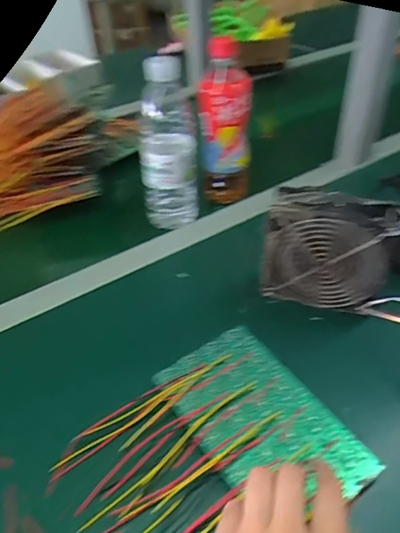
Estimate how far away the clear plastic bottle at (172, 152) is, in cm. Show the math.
Opposite edges: (166, 55), (171, 229)
Actual size ≈ 22.5 cm
Apparent size = √((171 − 166)² + (229 − 55)²) = 174 px
Focal length ≈ 430 px
Depth = focal length × actual size / apparent size = 430 × 22.5 / 174 = 55.6 cm
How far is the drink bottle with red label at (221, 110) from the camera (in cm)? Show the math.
Opposite edges: (224, 35), (224, 204)
Actual size ≈ 22.8 cm
Apparent size = 204 − 35 = 169 px
Depth = focal length × actual size / apparent size = 430 × 22.8 / 169 = 58.0 cm
